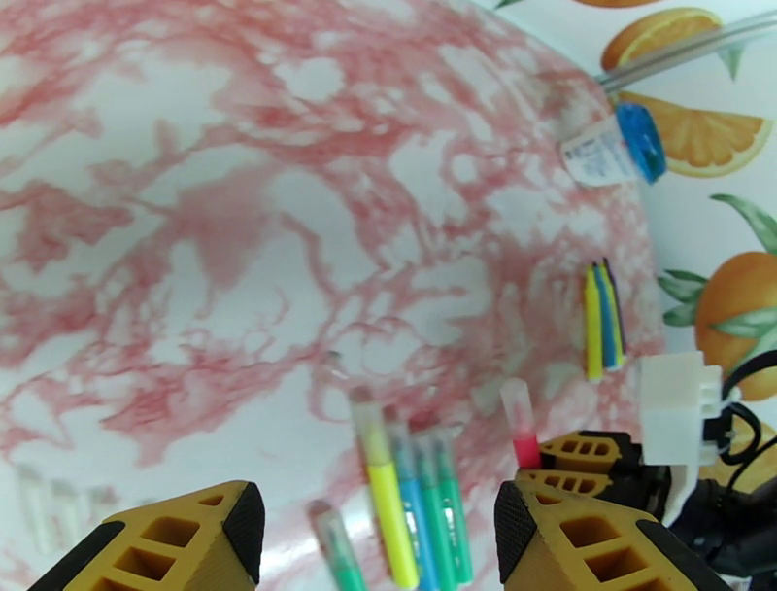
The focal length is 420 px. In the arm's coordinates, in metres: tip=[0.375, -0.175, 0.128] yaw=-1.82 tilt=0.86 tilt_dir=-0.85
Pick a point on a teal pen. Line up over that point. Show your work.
Teal pen: pixel (330, 528)
Where the gripper would land: (247, 438)
Offset right in the picture ≈ 0.043 m
Offset up in the picture ≈ -0.052 m
Picture right, in the arm's axes = (cos(yaw), sin(yaw)) = (cos(-1.82), sin(-1.82)) = (-0.247, -0.969)
Picture up, in the arm's axes = (-sin(yaw), cos(yaw)) = (0.969, -0.247)
Move = offset right × picture right + offset up × picture up = 0.043 × (-0.247, -0.969) + (-0.052) × (0.969, -0.247) = (-0.061, -0.029) m
Goal = tip + move = (0.375, -0.175) + (-0.061, -0.029) = (0.314, -0.204) m
Length of the move = √((-0.061)² + (-0.029)²) = 0.068 m
Already lined up (within 0.02 m)? 0.068 ≥ 0.02, so no
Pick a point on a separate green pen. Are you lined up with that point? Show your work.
Separate green pen: pixel (443, 439)
Where the gripper would land: (247, 438)
Offset right in the picture ≈ 0.121 m
Offset up in the picture ≈ -0.006 m
Picture right, in the arm's axes = (cos(yaw), sin(yaw)) = (cos(-1.82), sin(-1.82)) = (-0.247, -0.969)
Picture up, in the arm's axes = (-sin(yaw), cos(yaw)) = (0.969, -0.247)
Move = offset right × picture right + offset up × picture up = 0.121 × (-0.247, -0.969) + (-0.006) × (0.969, -0.247) = (-0.036, -0.116) m
Goal = tip + move = (0.375, -0.175) + (-0.036, -0.116) = (0.339, -0.291) m
Length of the move = √((-0.036)² + (-0.116)²) = 0.121 m
Lined up (within 0.02 m)? 0.121 ≥ 0.02, so no
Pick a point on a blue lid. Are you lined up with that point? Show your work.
Blue lid: pixel (635, 120)
Where the gripper would land: (247, 438)
Offset right in the picture ≈ 0.326 m
Offset up in the picture ≈ 0.281 m
Picture right, in the arm's axes = (cos(yaw), sin(yaw)) = (cos(-1.82), sin(-1.82)) = (-0.247, -0.969)
Picture up, in the arm's axes = (-sin(yaw), cos(yaw)) = (0.969, -0.247)
Move = offset right × picture right + offset up × picture up = 0.326 × (-0.247, -0.969) + 0.281 × (0.969, -0.247) = (0.192, -0.385) m
Goal = tip + move = (0.375, -0.175) + (0.192, -0.385) = (0.567, -0.560) m
Length of the move = √(0.192² + (-0.385)²) = 0.430 m
Lined up (within 0.02 m)? 0.430 ≥ 0.02, so no
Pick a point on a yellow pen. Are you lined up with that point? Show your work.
Yellow pen: pixel (591, 292)
Where the gripper would land: (247, 438)
Offset right in the picture ≈ 0.337 m
Offset up in the picture ≈ 0.116 m
Picture right, in the arm's axes = (cos(yaw), sin(yaw)) = (cos(-1.82), sin(-1.82)) = (-0.247, -0.969)
Picture up, in the arm's axes = (-sin(yaw), cos(yaw)) = (0.969, -0.247)
Move = offset right × picture right + offset up × picture up = 0.337 × (-0.247, -0.969) + 0.116 × (0.969, -0.247) = (0.029, -0.355) m
Goal = tip + move = (0.375, -0.175) + (0.029, -0.355) = (0.404, -0.530) m
Length of the move = √(0.029² + (-0.355)²) = 0.356 m
Lined up (within 0.02 m)? 0.356 ≥ 0.02, so no
